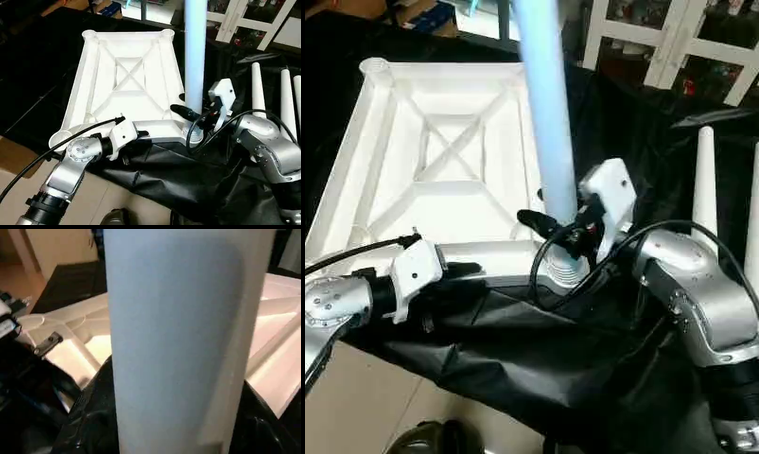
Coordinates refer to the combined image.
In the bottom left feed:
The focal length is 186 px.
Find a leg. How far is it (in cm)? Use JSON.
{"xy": [174, 341], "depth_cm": 5.0}
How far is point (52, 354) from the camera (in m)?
0.29
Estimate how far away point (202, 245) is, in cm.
4.1
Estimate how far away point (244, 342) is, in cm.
5.3
